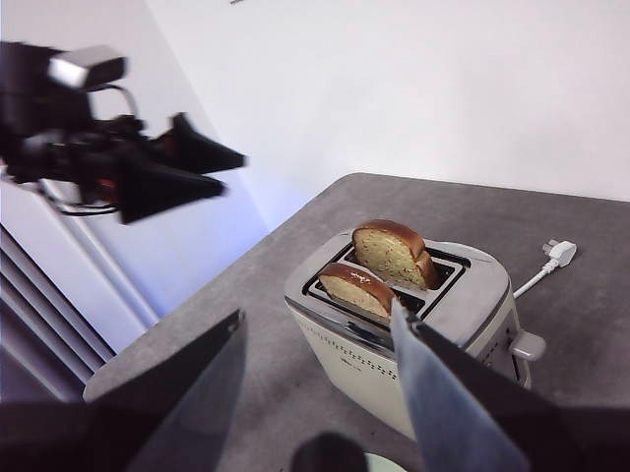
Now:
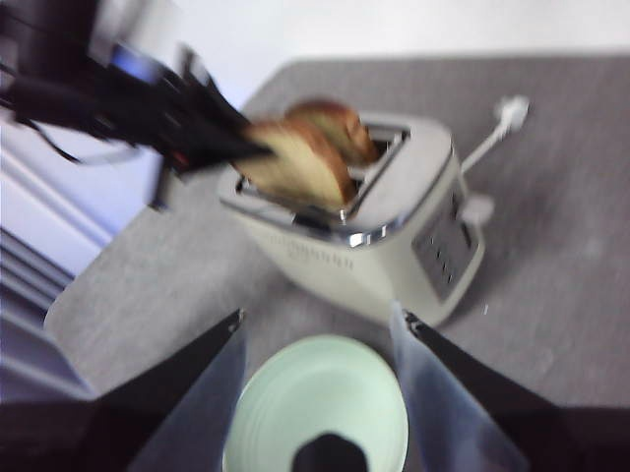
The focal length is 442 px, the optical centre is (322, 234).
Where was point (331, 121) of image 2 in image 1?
[398, 243]
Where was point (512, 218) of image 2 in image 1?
[559, 355]
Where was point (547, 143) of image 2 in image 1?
[595, 285]
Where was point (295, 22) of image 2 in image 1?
[359, 143]
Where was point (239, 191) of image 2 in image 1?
[305, 291]
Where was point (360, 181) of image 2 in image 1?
[421, 302]
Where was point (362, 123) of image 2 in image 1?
[426, 249]
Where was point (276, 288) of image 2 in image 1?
[317, 391]
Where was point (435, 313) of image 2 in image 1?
hidden
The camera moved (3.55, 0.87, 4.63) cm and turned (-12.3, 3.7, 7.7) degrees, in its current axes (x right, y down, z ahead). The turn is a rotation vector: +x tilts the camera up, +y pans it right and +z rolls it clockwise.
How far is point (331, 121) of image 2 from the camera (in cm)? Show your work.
Match in image 1: (398, 243)
Lens distortion: small
Corrected for the turn = (398, 243) rotated by (12.3, -3.7, -7.7) degrees = (364, 139)
Shift in x = 364 - 331 = 33 px
Pixels from centre = 364 - 322 = 42 px
Depth = (focal length * move right - pixels from centre * move ahead) / shift = (442 * 3.55 - 42 * 4.63) / 33 = (1569.1 - 194.46) / 33 = 1374.64 / 33 = 41.7 cm
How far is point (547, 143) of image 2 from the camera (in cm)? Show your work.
Match in image 1: (595, 285)
Lens distortion: small
Corrected for the turn = (595, 285) rotated by (12.3, -3.7, -7.7) degrees = (557, 156)
Shift in y = 156 - 143 = 13 px
Pixels from centre = 156 - 234 = -78 px
Depth = (focal length * move down - pixels from centre * move ahead) / shift = (442 * 0.87 - (-78) * 4.63) / 13 = (384.54 - (-361.14)) / 13 = 745.68 / 13 = 57.4 cm
